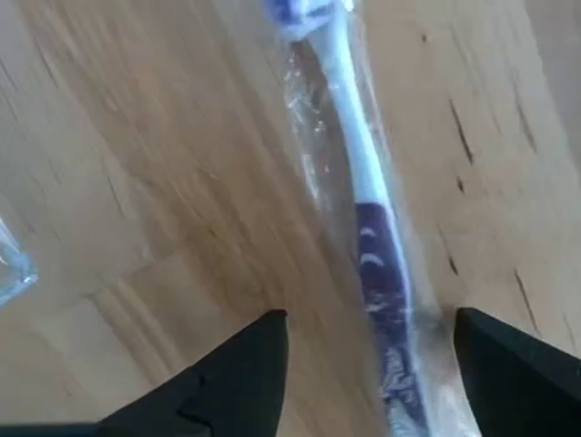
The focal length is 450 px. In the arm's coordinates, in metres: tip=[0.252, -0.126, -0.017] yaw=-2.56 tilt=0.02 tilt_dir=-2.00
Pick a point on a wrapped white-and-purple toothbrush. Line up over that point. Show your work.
Wrapped white-and-purple toothbrush: pixel (369, 248)
Where the gripper would land: (379, 323)
Gap right in the image ≈ -0.003 m
Gap up in the image ≈ 0.020 m
Image right, in the arm's axes = (cos(yaw), sin(yaw)) = (cos(-2.56), sin(-2.56)) = (-0.836, -0.549)
Image up, in the arm's axes = (-sin(yaw), cos(yaw)) = (0.549, -0.836)
Move = gap right × image right + gap up × image up = -0.003 × (-0.836, -0.549) + 0.020 × (0.549, -0.836) = (0.013, -0.015) m
New position = tip + move = (0.252, -0.126) + (0.013, -0.015) = (0.265, -0.141) m
Length of the move = √(0.013² + (-0.015)²) = 0.01985 m
Lined up to begin with (within 0.02 m)? 0.01985 < 0.02, so yes
